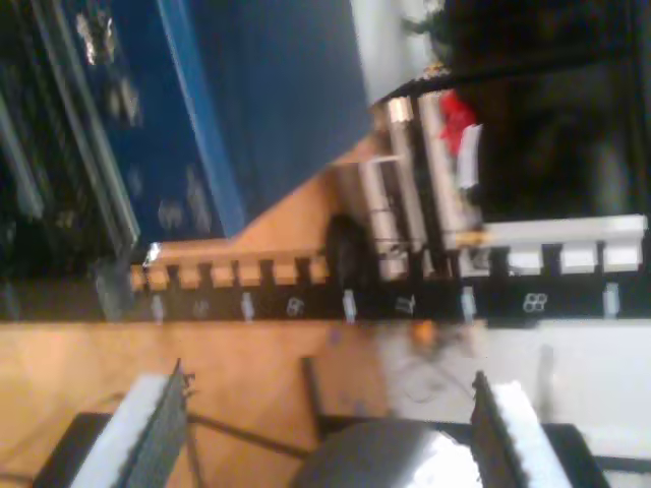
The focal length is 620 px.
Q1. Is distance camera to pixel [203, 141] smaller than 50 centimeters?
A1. Yes

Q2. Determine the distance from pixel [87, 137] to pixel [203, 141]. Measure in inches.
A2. 2.3

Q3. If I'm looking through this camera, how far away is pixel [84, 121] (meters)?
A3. 0.253

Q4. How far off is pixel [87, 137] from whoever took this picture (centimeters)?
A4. 25.7

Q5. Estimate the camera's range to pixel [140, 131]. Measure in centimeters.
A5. 24.5

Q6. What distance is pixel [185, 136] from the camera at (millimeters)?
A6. 238

